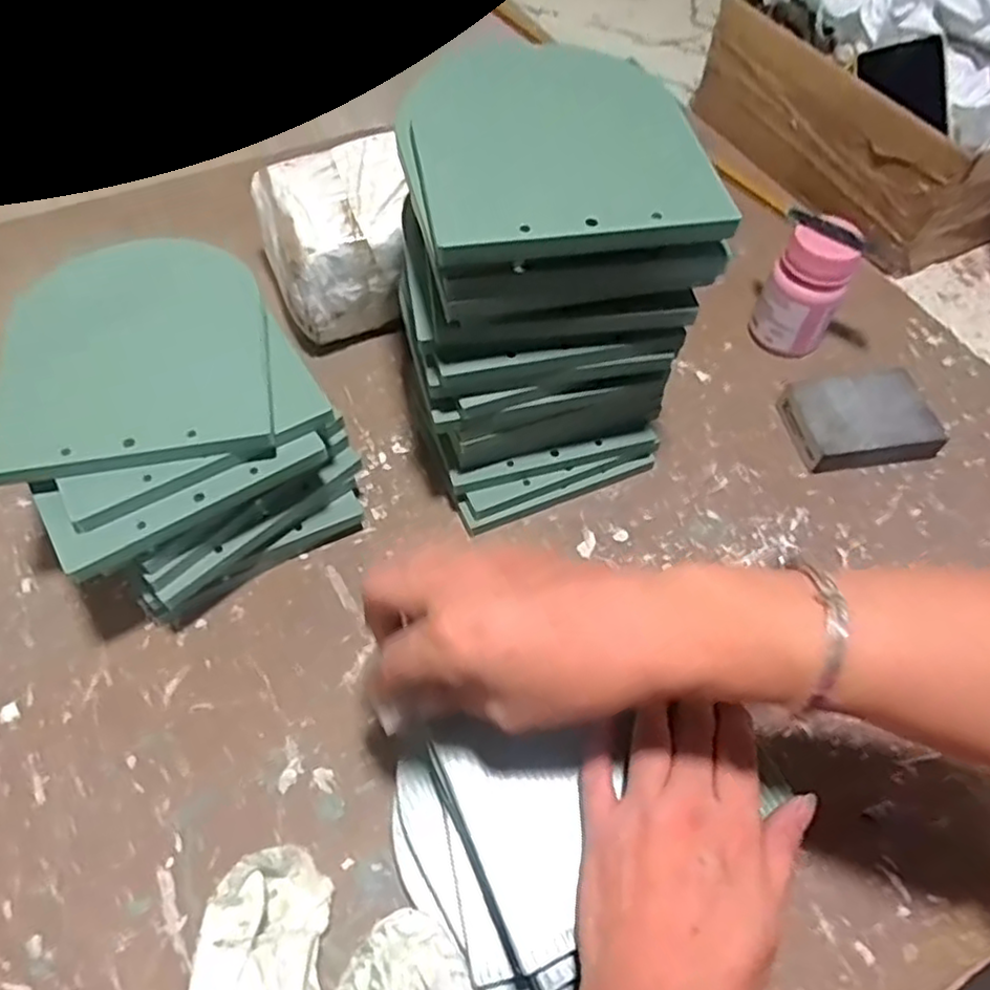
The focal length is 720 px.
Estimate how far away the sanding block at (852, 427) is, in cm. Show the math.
Edge pixels: (789, 429), (932, 410)
Actual size ≈ 11.0 cm
Size in pixels = sqrt((932 - 789)^2 + (429 - 410)^2) = 144 px
Distance = focal length * actual size / size in pixels = 720 * 11.0 / 144 = 55.0 cm
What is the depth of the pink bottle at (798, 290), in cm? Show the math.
Edge pixels: (829, 238), (771, 353)
Actual size ≈ 10.2 cm
Size in pixels = sqrt((829 - 771)^2 + (353 - 238)^2) = 129 px
Distance = focal length * actual size / size in pixels = 720 * 10.2 / 129 = 56.9 cm
